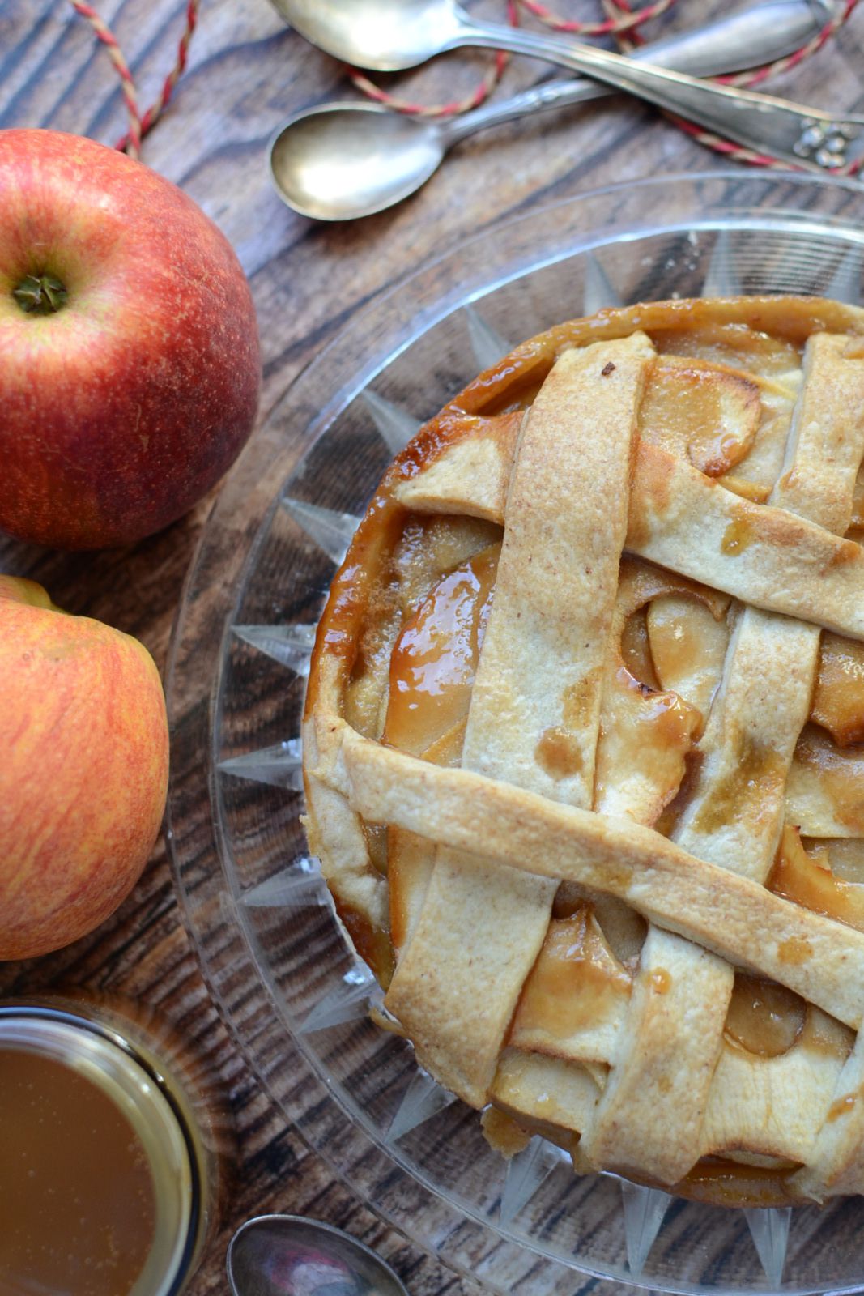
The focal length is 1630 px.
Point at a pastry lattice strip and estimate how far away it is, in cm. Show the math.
Position in the image: (531, 708)
Endpoints: (449, 1086), (609, 345)
Size in the image = sqrt((609 - 449)^2 + (1086 - 345)^2) = 758 px
Physical size ≈ 15.2 cm
Depth = focal length * physical size / size in the image = 1630 * 15.2 / 758 = 32.7 cm
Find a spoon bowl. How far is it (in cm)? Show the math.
Position in the image: (351, 159)
Endpoints: (271, 170), (443, 148)
Size in the image = sqrt((443 - 271)^2 + (170 - 148)^2) = 173 px
Physical size ≈ 4.3 cm
Depth = focal length * physical size / size in the image = 1630 * 4.3 / 173 = 40.5 cm
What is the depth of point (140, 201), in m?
0.352
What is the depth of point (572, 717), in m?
0.326
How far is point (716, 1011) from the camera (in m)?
0.320
